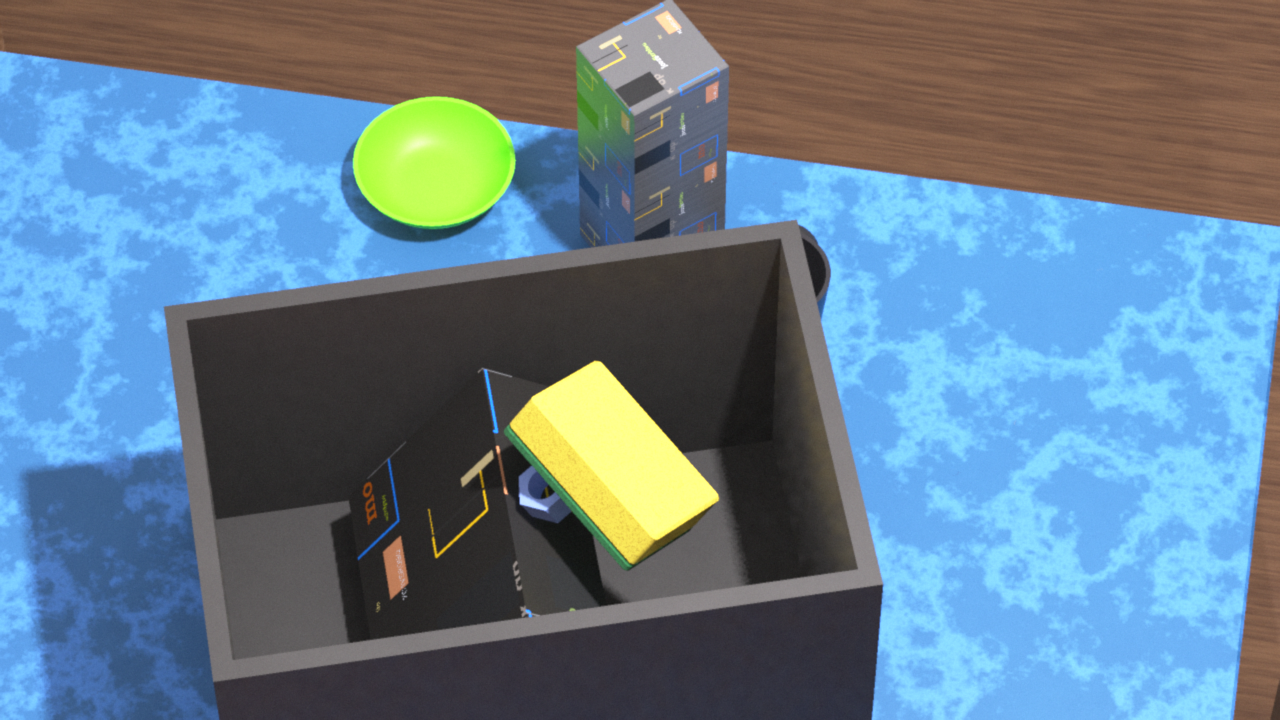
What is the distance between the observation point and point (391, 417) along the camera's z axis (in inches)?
106.49

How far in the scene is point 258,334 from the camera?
8.564 feet

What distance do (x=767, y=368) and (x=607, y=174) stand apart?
17.0 cm

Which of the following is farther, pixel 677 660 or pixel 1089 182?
pixel 1089 182

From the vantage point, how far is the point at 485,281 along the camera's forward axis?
260.5 centimetres

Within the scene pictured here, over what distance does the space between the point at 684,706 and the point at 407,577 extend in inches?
8.08

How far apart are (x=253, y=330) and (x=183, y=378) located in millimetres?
64

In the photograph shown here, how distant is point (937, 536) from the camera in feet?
9.06

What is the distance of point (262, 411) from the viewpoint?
8.780 feet

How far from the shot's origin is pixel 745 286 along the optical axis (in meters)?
2.65

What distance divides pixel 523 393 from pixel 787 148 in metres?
1.16

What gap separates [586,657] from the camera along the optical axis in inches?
98.13

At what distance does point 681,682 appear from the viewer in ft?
8.31

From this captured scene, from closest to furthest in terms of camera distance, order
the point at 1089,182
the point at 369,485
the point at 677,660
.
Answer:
the point at 677,660 → the point at 369,485 → the point at 1089,182

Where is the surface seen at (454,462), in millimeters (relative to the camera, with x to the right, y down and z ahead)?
(-111, 62, 2641)

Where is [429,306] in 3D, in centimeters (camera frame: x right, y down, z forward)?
(-12.5, -3.2, 261.6)

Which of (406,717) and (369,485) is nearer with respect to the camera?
(406,717)
